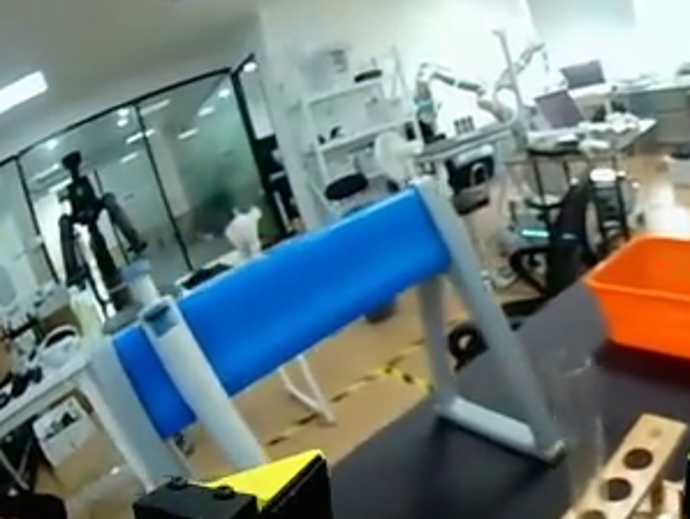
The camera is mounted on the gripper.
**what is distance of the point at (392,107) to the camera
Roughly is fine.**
5.0 m.

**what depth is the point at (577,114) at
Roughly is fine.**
2.2 m.

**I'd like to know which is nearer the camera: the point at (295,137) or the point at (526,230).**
The point at (526,230).

